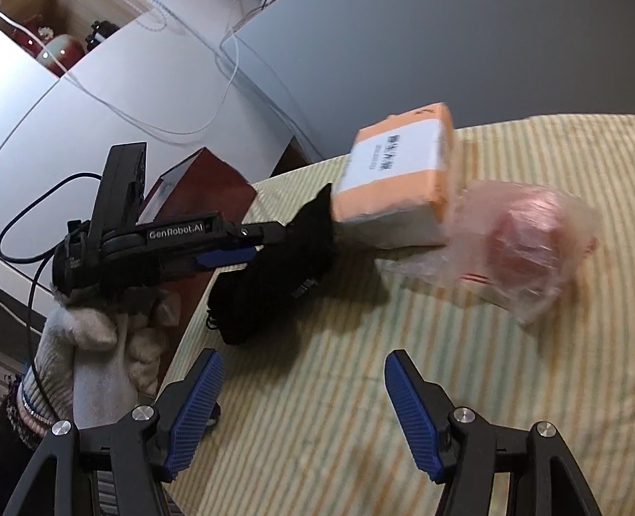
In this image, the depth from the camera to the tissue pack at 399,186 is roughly 17.6 centimetres.
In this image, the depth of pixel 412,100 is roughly 54.8 centimetres.
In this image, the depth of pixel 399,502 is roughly 11.7 centimetres.
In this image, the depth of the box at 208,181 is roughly 34.9 centimetres.
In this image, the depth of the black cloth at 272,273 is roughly 19.7 centimetres.
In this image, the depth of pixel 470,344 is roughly 14.6 centimetres.
